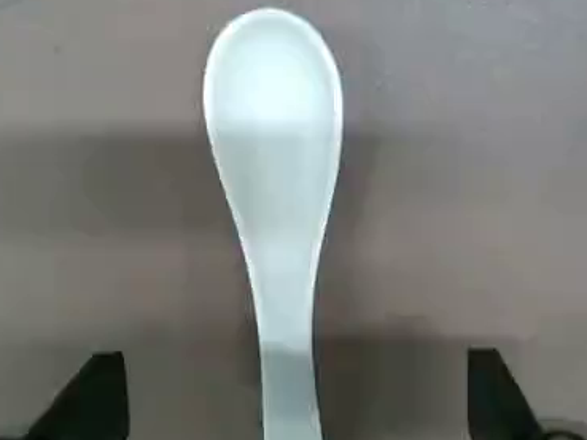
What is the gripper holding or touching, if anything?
nothing
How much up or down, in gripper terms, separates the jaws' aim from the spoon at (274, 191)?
Should be 0.041 metres up.
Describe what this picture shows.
A white spoon lies on a plain grey-brown surface crossed by bands of shadow, with two black gripper fingertips at the bottom of the view.
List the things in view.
spoon, flat surface, two gripper fingers
